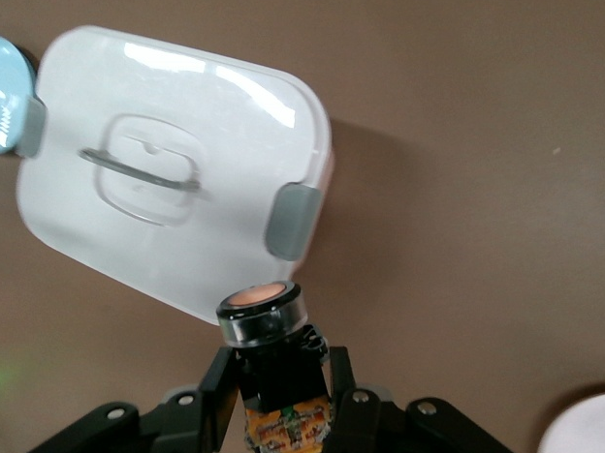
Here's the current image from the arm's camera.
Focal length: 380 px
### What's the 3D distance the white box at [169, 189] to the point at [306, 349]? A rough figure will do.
26cm

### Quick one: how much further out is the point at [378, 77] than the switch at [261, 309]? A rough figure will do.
30cm

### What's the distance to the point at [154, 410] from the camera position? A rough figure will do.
11cm

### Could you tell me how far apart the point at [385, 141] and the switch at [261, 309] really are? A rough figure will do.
35cm

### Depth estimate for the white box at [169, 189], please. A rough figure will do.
36cm

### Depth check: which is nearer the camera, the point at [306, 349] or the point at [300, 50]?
The point at [306, 349]

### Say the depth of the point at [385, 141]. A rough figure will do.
44cm

